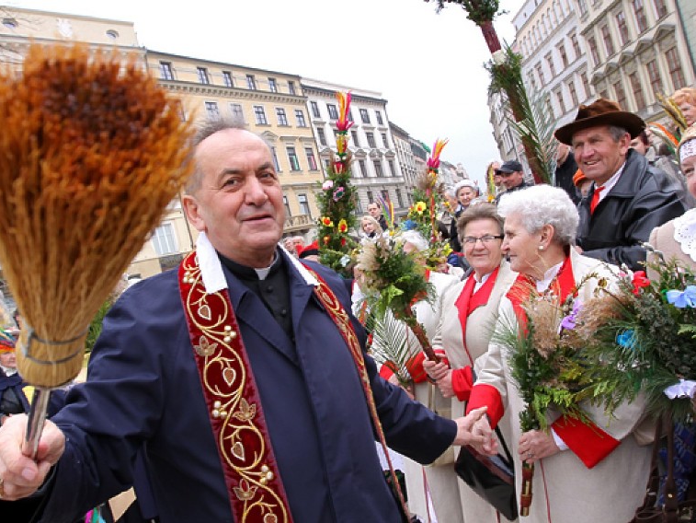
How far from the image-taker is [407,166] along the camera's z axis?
73.8 meters

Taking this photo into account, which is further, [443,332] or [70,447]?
[443,332]

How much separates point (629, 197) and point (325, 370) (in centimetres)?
260

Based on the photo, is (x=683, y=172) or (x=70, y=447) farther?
(x=683, y=172)

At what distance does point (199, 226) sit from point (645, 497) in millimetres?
2254

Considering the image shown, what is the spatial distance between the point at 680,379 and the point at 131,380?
1.97 meters

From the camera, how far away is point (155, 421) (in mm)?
1706

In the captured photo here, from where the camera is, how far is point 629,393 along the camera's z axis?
214 cm

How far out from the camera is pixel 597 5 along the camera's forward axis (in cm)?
3460

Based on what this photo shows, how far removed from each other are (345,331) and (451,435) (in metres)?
0.77

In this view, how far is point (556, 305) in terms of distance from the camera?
7.84 feet

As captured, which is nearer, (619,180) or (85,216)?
(85,216)

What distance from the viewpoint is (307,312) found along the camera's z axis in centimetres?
212

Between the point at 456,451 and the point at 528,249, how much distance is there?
1653mm

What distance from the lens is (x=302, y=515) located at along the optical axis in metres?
1.79

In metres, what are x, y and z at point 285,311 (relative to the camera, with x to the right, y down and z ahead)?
(-0.25, 0.20, 2.12)

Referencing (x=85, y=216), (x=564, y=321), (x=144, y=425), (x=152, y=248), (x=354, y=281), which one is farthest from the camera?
(x=152, y=248)

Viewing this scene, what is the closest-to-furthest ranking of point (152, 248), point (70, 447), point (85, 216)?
point (85, 216)
point (70, 447)
point (152, 248)

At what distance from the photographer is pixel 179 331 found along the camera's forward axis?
1.81m

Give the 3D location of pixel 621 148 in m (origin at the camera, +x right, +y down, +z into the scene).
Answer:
(1.85, -0.76, 3.61)

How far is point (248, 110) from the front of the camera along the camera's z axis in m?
44.8

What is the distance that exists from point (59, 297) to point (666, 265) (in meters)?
2.14

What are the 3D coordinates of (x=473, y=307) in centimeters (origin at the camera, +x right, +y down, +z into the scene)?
(88, 33, 375)
